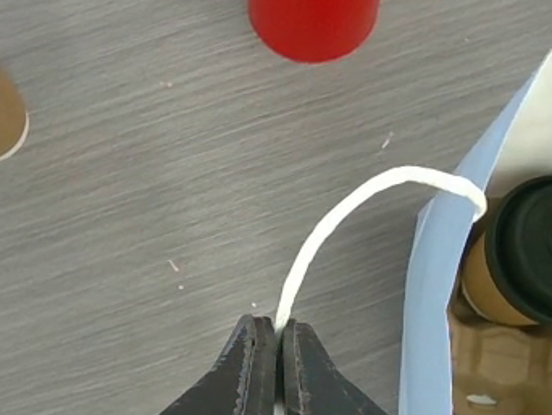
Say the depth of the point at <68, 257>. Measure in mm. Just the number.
479
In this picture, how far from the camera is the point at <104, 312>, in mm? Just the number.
468
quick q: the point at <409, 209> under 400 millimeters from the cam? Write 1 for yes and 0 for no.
0
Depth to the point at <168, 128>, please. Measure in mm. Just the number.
503
